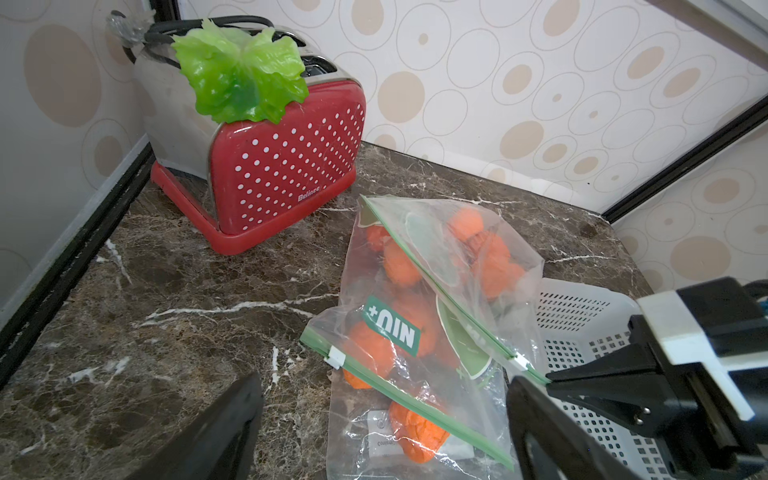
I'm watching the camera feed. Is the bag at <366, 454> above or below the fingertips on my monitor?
Below

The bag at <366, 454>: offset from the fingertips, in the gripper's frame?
Left 1.6 cm, down 25.1 cm, forward 10.5 cm

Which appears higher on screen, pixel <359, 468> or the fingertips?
The fingertips

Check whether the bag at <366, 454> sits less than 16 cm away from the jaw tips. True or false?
False

